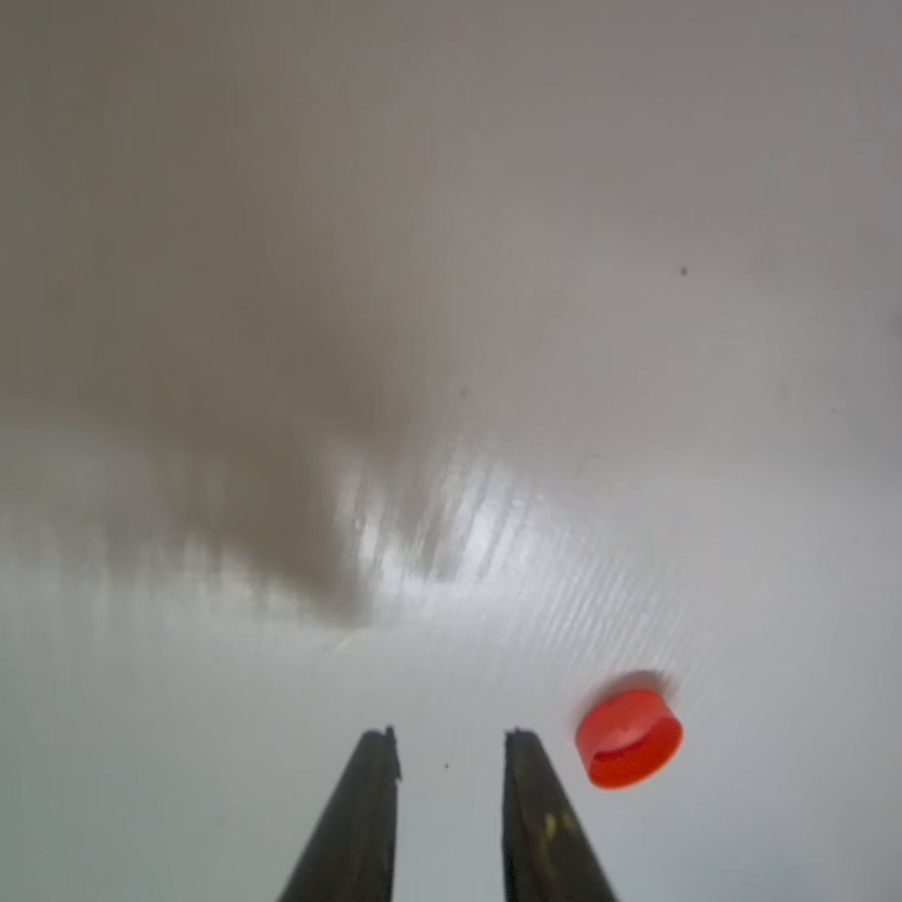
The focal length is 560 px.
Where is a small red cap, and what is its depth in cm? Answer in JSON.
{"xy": [629, 736], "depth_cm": 14.2}
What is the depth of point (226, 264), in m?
0.070
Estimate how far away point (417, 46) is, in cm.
6.5
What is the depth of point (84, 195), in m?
0.063
